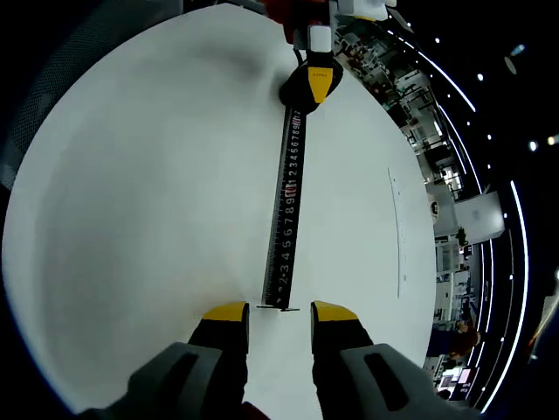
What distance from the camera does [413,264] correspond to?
37.9cm

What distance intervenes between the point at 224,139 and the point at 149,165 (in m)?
0.071

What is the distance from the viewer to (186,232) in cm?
11.8

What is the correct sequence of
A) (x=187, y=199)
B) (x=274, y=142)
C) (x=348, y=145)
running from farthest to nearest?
1. (x=348, y=145)
2. (x=274, y=142)
3. (x=187, y=199)

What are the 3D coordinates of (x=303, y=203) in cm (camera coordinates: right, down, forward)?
(2.1, -1.4, 18.9)

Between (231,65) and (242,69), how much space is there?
0.054ft

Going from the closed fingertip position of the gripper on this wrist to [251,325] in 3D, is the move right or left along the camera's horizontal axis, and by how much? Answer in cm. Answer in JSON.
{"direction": "left", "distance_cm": 2.8}

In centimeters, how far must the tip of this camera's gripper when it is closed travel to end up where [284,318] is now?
3.4

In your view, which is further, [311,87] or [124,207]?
[311,87]

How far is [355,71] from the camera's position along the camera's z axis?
3451mm

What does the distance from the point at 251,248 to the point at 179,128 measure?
0.398 ft

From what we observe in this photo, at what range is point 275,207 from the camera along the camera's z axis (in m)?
0.165

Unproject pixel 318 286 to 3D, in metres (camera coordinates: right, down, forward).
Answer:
(0.036, 0.070, 0.176)

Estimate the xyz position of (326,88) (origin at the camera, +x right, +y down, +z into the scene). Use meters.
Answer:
(0.048, -0.140, 0.164)

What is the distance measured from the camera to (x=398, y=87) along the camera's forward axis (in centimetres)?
332.2

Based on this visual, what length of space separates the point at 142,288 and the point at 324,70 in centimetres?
24.6

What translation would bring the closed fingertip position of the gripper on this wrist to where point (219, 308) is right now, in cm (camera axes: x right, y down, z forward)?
(-3.9, -1.1, -3.5)

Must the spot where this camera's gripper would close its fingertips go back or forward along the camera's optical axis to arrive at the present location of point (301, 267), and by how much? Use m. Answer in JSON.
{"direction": "forward", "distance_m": 0.043}

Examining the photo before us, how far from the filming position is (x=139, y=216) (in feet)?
0.325

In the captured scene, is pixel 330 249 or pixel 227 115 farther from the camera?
pixel 330 249

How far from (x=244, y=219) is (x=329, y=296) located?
0.122 m

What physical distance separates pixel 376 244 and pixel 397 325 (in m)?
0.202

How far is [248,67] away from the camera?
196 mm

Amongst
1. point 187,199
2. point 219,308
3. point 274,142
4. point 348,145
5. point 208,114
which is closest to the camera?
point 219,308

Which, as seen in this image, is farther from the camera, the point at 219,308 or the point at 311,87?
the point at 311,87

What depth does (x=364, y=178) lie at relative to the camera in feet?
0.945

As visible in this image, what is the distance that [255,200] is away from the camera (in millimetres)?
157
